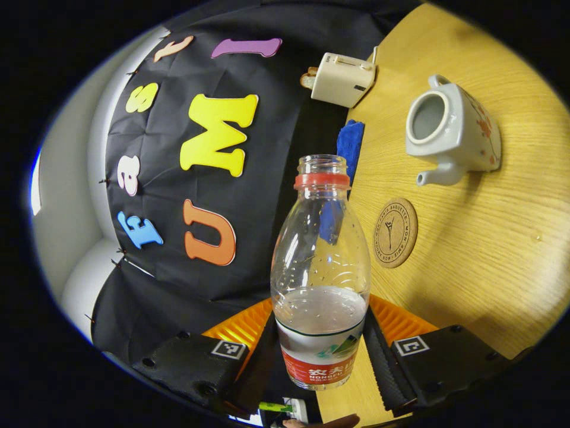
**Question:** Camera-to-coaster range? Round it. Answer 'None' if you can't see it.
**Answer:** 21 centimetres.

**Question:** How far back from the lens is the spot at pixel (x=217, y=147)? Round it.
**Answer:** 63 centimetres.

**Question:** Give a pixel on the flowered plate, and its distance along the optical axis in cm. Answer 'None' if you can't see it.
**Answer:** None

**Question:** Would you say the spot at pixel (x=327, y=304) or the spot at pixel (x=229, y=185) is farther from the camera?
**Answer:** The spot at pixel (x=229, y=185).

